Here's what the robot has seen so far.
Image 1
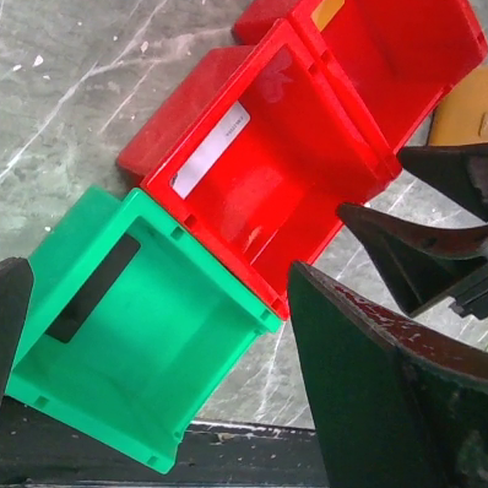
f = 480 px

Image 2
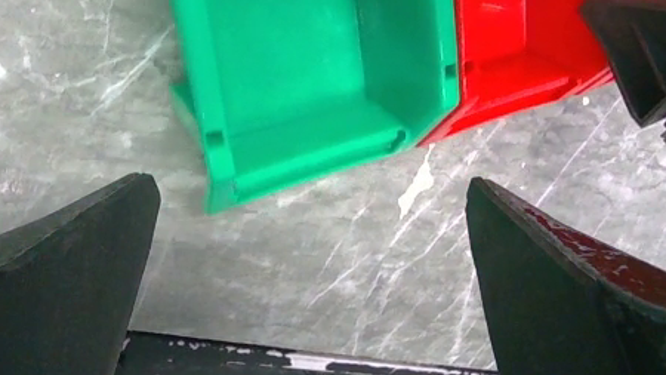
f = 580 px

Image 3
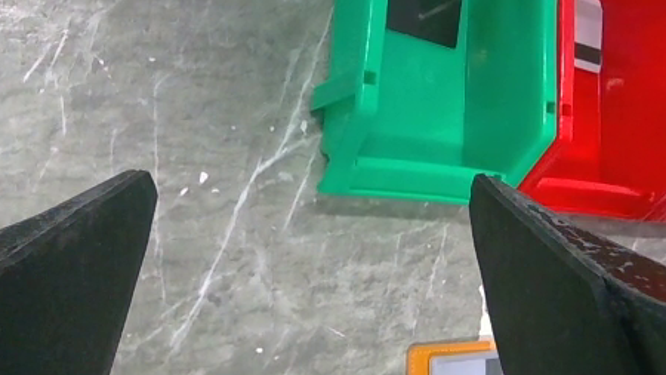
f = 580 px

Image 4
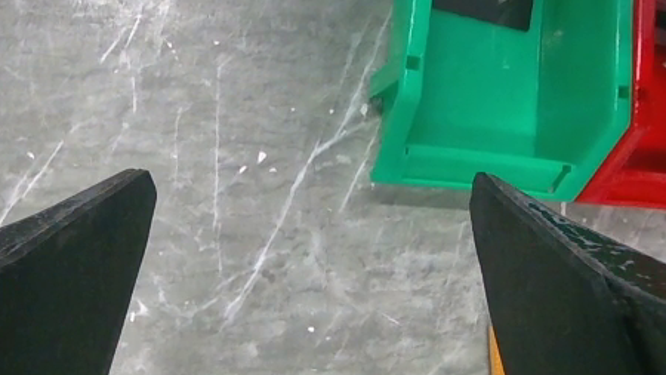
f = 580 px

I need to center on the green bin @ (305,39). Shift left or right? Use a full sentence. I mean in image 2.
To line up with the green bin @ (305,39), the gripper must shift left.
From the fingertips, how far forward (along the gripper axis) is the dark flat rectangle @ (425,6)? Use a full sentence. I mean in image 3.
The approach-axis offset between the TCP and the dark flat rectangle @ (425,6) is 22.7cm.
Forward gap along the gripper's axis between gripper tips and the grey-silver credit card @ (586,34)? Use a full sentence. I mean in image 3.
In the gripper's forward direction, the gap from the tips to the grey-silver credit card @ (586,34) measures 25.2cm.
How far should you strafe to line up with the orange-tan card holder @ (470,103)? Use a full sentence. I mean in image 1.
The lateral shift required before the jaws line up with the orange-tan card holder @ (470,103) is 26.4cm right.
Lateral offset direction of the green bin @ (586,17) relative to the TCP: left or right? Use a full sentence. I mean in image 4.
Relative to my fingers, the green bin @ (586,17) is on my right.
